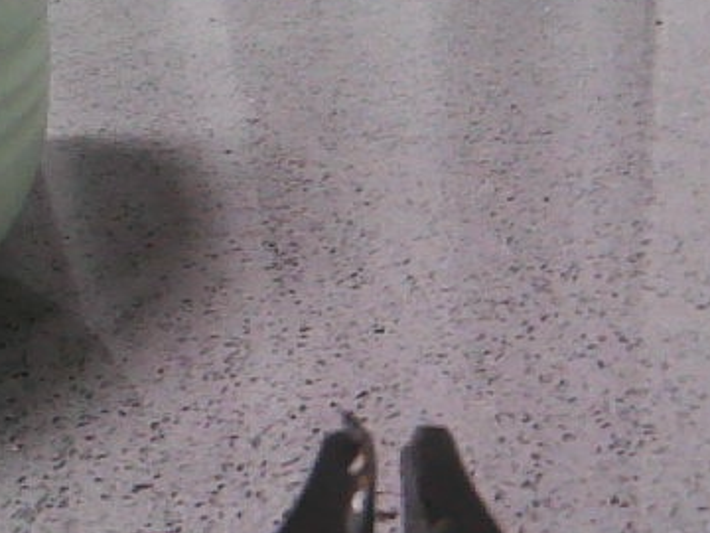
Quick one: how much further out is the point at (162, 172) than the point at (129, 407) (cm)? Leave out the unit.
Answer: 11.8
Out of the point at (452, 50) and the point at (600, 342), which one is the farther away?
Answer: point at (452, 50)
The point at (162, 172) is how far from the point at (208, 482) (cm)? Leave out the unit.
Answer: 17.0
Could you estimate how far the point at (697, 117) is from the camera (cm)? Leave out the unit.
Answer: 35.3
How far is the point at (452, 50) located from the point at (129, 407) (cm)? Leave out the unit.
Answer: 26.3
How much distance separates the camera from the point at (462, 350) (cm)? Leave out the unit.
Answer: 24.8
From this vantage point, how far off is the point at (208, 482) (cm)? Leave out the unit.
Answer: 21.7
